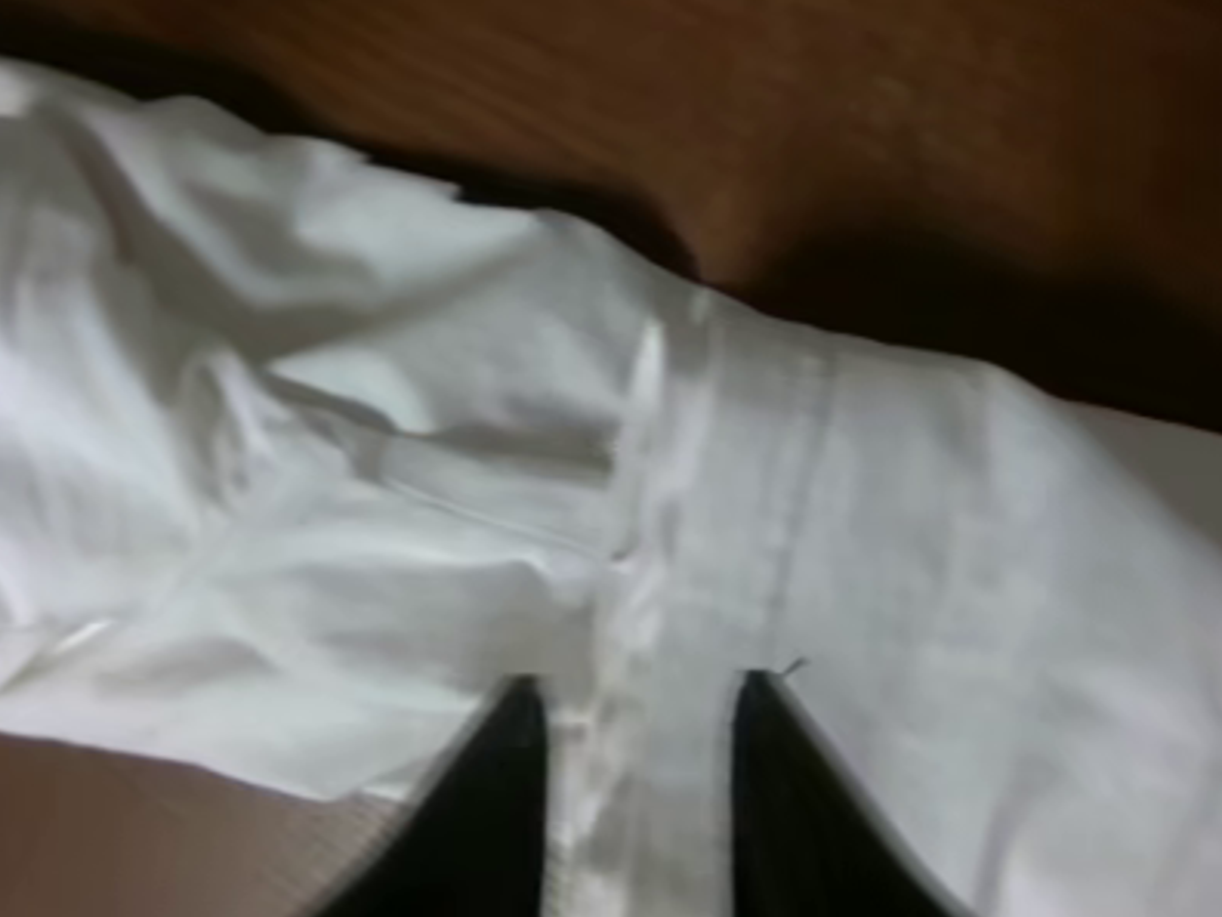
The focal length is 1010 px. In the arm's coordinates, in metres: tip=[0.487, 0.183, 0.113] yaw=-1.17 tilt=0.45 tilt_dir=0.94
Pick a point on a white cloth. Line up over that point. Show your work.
White cloth: at (202, 446)
Spot straight below the gripper: (744, 587)
Error right in the image ≈ -0.110 m
Error up in the image ≈ 0.018 m
Image right, in the arm's axes = (cos(yaw), sin(yaw)) = (cos(-1.17), sin(-1.17)) = (0.390, -0.921)
Image up, in the arm's axes = (-sin(yaw), cos(yaw)) = (0.921, 0.390)
Move = error right × image right + error up × image up = -0.110 × (0.390, -0.921) + 0.018 × (0.921, 0.390) = (-0.026, 0.108) m
Target = tip + move = (0.487, 0.183) + (-0.026, 0.108) = (0.461, 0.291) m
Length of the move = √((-0.026)² + 0.108²) = 0.111 m
Lined up before the move (within 0.02 m)? 0.111 ≥ 0.02, so no
